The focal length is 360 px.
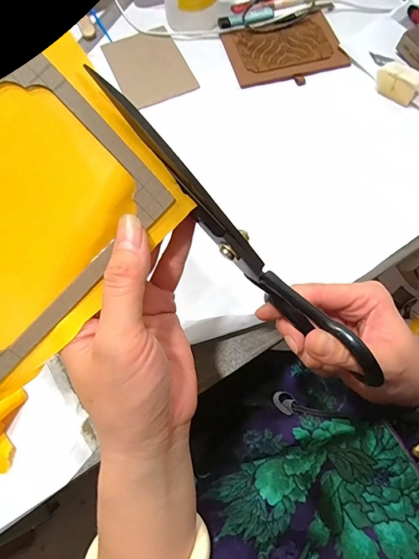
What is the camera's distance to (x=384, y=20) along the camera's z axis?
1.796ft

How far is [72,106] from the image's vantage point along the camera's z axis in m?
0.17

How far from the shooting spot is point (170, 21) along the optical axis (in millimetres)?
537

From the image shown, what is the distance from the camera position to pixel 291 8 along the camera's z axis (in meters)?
0.54

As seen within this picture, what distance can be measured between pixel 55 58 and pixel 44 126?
1.15 inches

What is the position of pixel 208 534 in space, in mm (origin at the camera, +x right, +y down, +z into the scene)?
(-1, 170, 244)

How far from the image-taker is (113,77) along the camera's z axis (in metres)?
0.50

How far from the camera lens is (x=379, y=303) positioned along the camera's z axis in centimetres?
25.5

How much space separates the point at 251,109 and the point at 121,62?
194 millimetres

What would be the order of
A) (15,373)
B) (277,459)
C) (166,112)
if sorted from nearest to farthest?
(15,373)
(277,459)
(166,112)

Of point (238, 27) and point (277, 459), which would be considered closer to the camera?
point (277, 459)

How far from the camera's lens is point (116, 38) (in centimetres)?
53.2

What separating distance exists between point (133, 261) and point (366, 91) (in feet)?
1.52

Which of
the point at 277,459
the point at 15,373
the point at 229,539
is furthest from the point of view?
the point at 277,459

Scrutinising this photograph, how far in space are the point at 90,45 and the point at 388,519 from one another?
0.64 m

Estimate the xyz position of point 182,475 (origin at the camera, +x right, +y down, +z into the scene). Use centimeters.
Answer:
(-1.6, 11.9, 22.2)

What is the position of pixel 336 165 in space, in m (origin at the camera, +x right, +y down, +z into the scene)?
(0.176, -0.157, 0.506)

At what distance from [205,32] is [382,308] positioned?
48.3 cm

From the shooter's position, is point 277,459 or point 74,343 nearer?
point 74,343

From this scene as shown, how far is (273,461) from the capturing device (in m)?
0.30

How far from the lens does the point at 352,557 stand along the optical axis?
20.0 cm

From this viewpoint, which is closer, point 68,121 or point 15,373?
point 68,121

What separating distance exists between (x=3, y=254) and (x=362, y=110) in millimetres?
487
